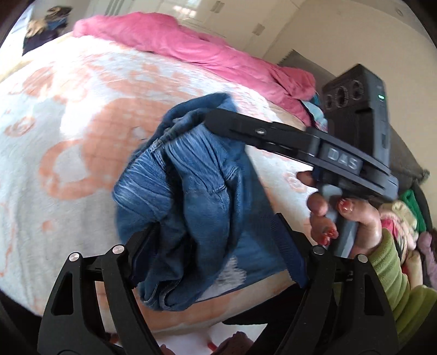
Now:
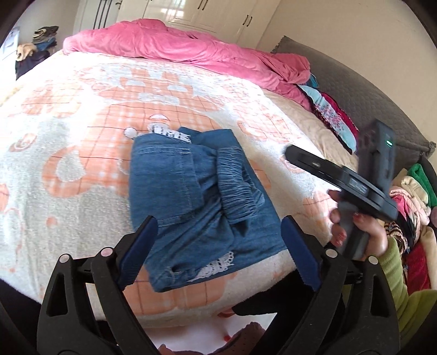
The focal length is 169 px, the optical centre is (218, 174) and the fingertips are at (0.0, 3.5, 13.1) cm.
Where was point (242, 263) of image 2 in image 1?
[250, 282]
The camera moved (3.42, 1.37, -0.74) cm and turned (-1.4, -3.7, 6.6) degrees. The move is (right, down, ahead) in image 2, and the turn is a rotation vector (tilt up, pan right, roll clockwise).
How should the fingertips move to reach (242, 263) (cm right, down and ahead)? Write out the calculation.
In image 1: (250, 282)
Lens distortion: too large to triangulate
Depth ~ 17.4 cm
Right of the camera ~ 2.8 cm
Down from the camera ~ 10.3 cm
Offset = (right, down, depth) - fingertips = (2.8, 10.3, 17.4) - (0.0, 3.5, 13.1) = (2.8, 6.8, 4.3) cm
Between the fingers? no
